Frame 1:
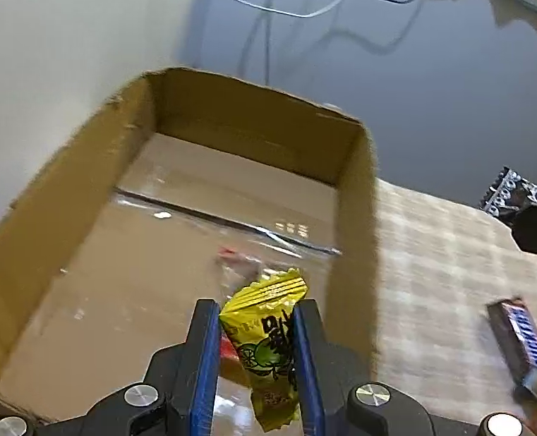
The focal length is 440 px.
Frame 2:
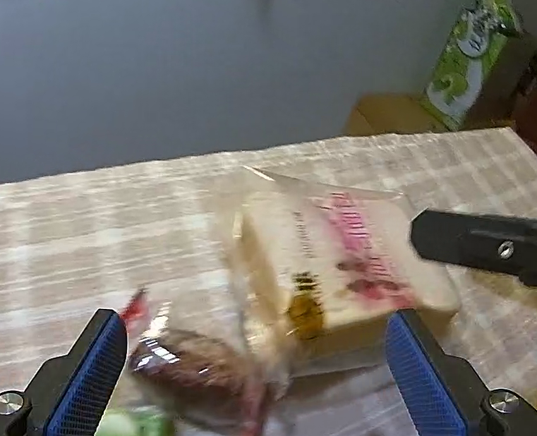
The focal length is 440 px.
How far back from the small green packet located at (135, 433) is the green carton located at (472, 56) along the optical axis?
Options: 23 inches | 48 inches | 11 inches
23 inches
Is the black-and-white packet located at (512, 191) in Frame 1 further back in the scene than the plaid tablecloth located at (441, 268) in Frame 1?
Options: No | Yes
No
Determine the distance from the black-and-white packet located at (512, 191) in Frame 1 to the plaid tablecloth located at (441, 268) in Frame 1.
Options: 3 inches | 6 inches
6 inches
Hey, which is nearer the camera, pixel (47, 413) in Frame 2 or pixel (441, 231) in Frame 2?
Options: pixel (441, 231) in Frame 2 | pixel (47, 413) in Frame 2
pixel (47, 413) in Frame 2
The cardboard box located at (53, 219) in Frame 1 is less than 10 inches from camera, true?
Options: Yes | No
Yes
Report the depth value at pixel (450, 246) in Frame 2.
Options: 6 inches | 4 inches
6 inches
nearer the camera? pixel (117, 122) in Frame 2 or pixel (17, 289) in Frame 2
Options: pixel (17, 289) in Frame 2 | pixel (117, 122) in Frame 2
pixel (17, 289) in Frame 2
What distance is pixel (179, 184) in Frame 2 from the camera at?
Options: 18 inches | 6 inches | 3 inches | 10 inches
10 inches
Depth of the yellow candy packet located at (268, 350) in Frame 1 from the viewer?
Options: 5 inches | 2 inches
5 inches
